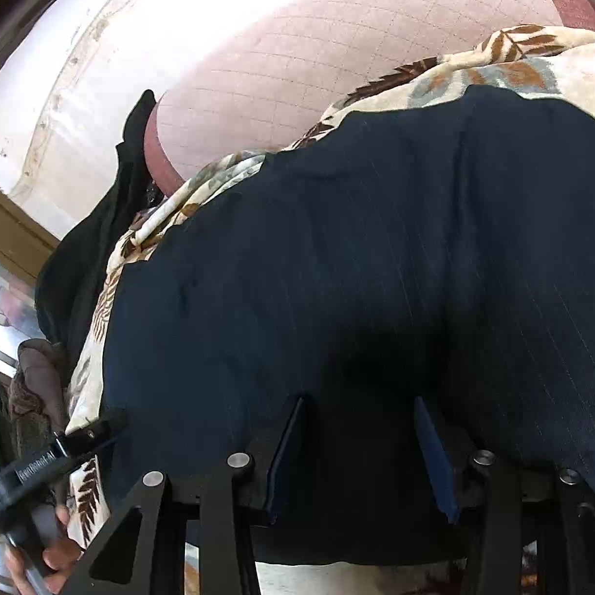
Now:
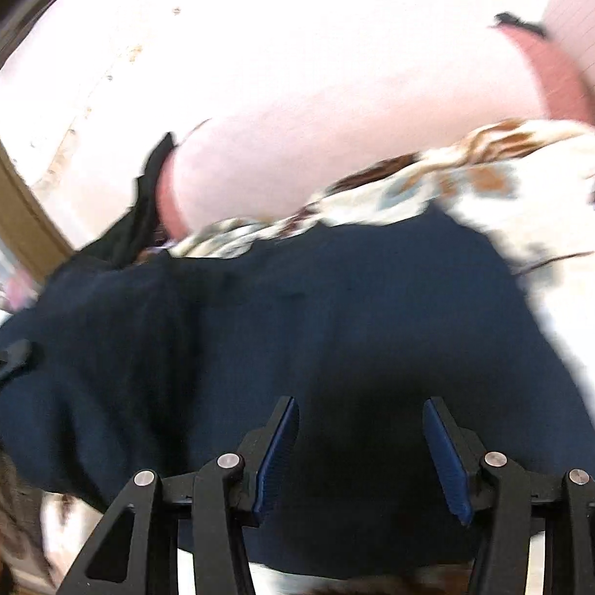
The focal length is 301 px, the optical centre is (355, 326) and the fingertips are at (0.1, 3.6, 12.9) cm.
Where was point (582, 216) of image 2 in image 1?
out of view
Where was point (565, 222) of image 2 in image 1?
out of view
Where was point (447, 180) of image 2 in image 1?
[479, 76]
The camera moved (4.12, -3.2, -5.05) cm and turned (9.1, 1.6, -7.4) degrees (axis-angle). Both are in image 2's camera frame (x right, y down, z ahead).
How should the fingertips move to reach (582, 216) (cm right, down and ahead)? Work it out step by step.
Match in image 1: out of view, so can't triangulate
Depth by eye ≈ 19.8 cm
Right of the camera ≈ 20.1 cm
Down from the camera ≈ -9.7 cm
Offset = (right, down, depth) - fingertips = (20.1, -9.7, 19.8) - (0.1, 3.6, 12.9) = (20.0, -13.3, 6.9) cm
Between the fingers? no
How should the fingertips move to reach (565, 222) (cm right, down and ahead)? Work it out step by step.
Match in image 1: out of view, so can't triangulate
Depth by eye ≈ 20.4 cm
Right of the camera ≈ 18.2 cm
Down from the camera ≈ -9.0 cm
Offset = (right, down, depth) - fingertips = (18.2, -9.0, 20.4) - (0.1, 3.6, 12.9) = (18.1, -12.6, 7.5) cm
Between the fingers? no
